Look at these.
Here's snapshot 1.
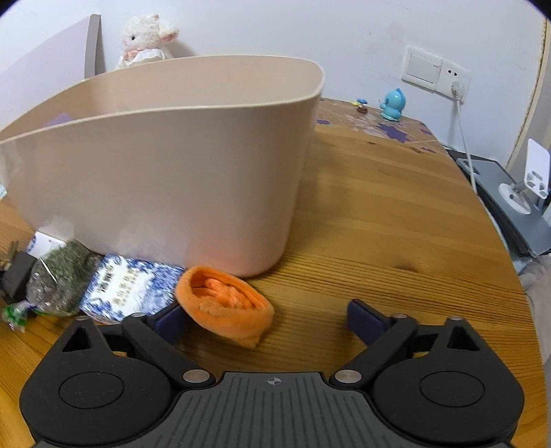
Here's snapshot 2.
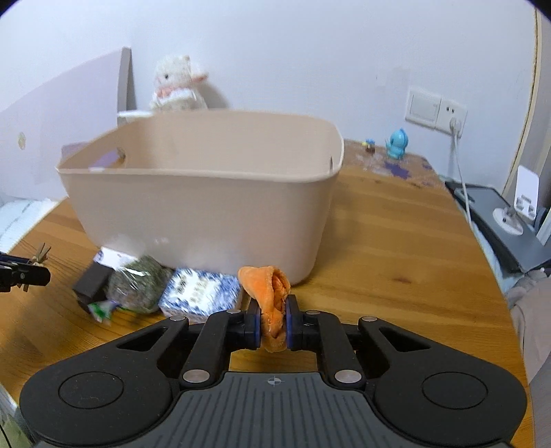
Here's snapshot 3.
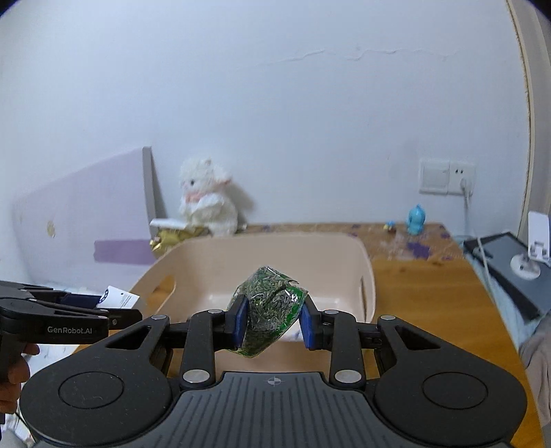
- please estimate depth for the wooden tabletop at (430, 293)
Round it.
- 0.38 m
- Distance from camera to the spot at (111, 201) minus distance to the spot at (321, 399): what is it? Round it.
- 0.71 m
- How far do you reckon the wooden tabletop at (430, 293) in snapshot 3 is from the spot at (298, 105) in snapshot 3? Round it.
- 0.52 m
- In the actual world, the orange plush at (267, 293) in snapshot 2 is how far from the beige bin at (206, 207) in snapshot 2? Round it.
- 0.09 m
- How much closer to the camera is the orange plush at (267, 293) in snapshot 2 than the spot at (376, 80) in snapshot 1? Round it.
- 0.34 m
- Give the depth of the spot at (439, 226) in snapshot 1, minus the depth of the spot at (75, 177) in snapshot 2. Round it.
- 0.05 m
